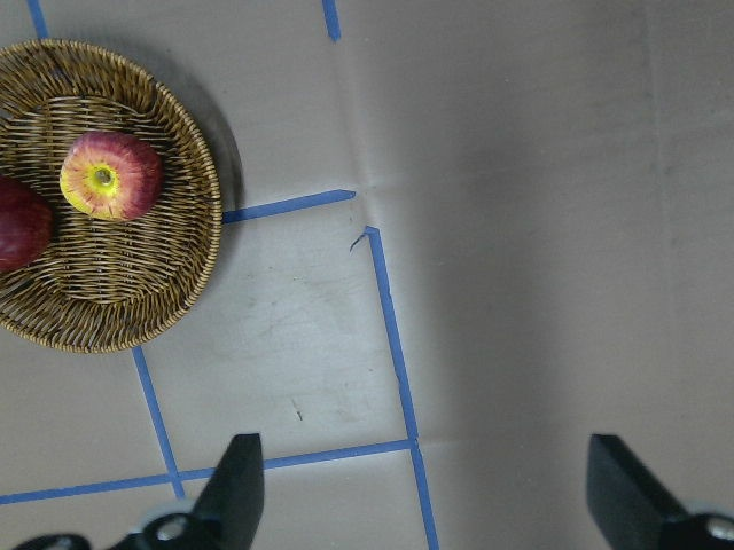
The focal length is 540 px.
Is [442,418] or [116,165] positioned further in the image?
[442,418]

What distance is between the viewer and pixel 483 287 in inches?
18.29

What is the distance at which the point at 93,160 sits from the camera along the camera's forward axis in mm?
384

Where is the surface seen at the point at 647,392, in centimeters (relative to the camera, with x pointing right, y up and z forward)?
(24.3, -10.6, 48.0)

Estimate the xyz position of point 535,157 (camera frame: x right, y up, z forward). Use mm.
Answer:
(129, 95, 436)

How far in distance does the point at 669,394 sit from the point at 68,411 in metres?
0.561

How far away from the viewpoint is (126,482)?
53.2 centimetres

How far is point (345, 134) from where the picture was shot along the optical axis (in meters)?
0.441

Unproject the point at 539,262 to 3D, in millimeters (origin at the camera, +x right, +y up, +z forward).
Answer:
(139, 10, 457)

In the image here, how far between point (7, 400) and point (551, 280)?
52.3 cm

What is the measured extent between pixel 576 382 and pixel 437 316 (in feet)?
0.456

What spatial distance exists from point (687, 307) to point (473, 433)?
0.714 feet

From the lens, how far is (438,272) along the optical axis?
46.4cm

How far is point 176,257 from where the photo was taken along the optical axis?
1.519ft

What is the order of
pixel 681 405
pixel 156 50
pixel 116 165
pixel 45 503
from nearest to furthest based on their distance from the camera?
1. pixel 116 165
2. pixel 156 50
3. pixel 681 405
4. pixel 45 503

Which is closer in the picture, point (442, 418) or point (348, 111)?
point (348, 111)

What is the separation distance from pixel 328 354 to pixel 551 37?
0.321 meters

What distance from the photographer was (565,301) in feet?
1.521

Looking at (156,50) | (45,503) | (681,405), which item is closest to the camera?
(156,50)

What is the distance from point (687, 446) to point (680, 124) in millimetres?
288

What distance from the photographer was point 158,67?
43.7 centimetres

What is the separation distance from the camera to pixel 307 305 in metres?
0.478

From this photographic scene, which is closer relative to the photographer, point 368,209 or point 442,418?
point 368,209
